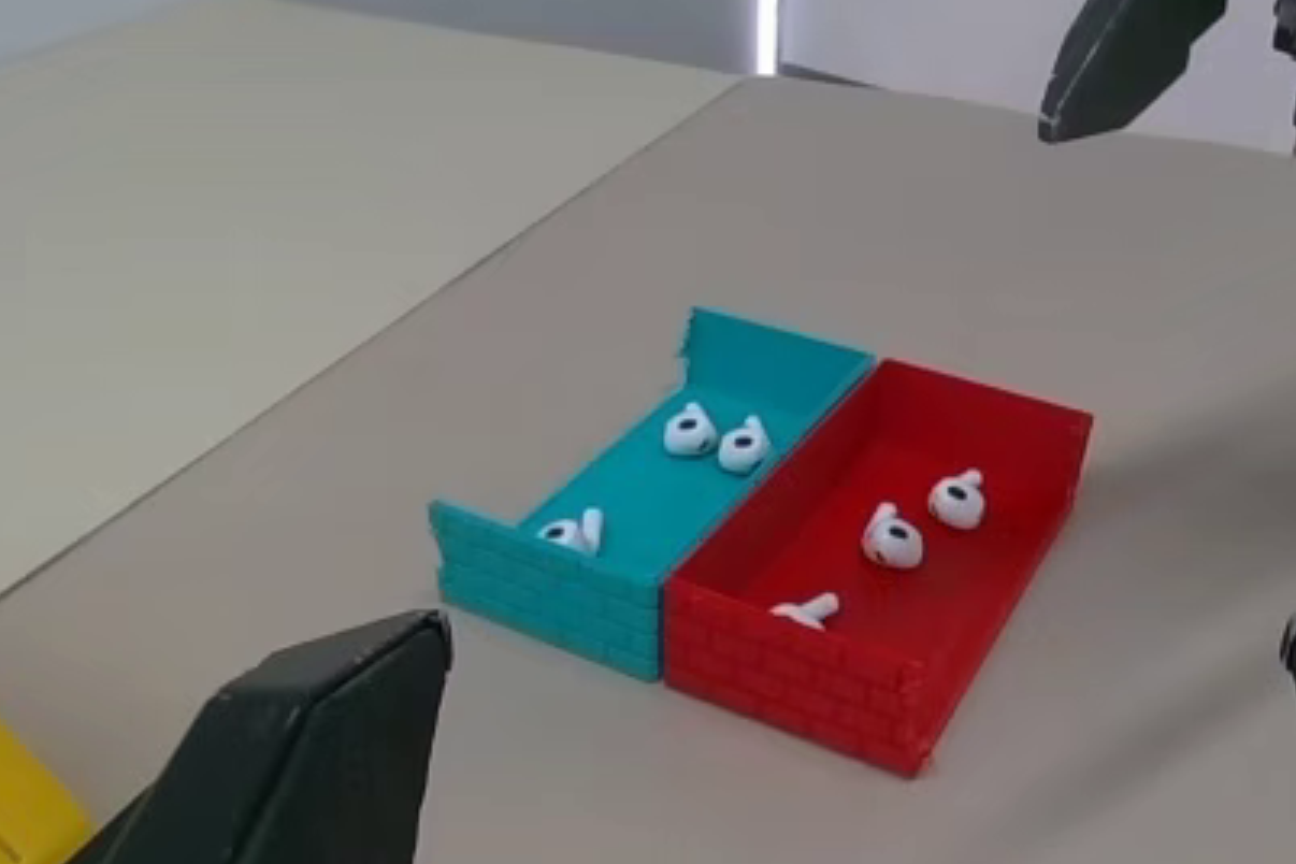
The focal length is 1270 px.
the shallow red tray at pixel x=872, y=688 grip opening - 7.8 centimetres
